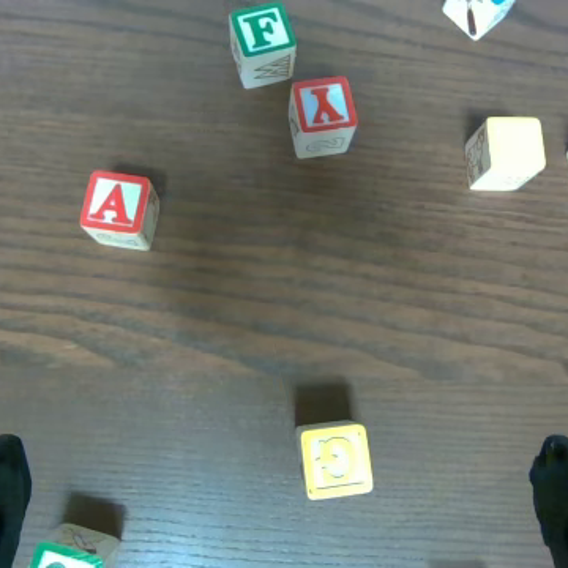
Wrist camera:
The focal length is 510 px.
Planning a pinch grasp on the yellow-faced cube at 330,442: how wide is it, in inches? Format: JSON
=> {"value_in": 1.2}
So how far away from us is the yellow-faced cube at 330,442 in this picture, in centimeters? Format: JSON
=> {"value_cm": 23.3}
